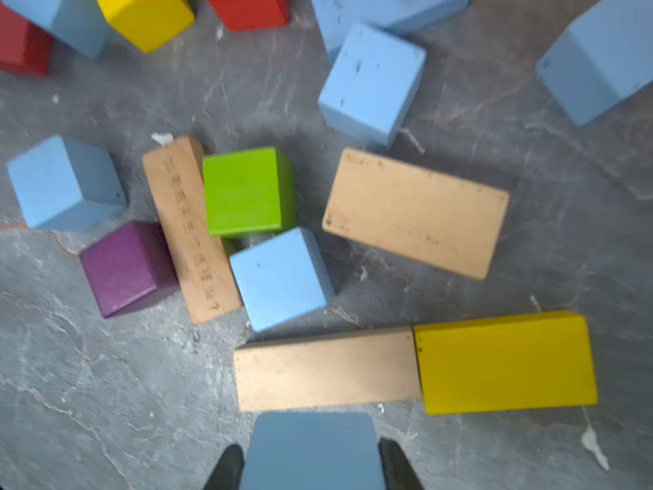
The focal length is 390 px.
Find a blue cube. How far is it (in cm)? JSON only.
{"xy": [372, 82], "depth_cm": 14.0}
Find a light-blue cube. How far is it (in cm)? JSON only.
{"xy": [638, 32], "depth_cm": 12.5}
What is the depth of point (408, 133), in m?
0.167
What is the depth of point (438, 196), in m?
0.135
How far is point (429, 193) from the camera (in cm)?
13.6
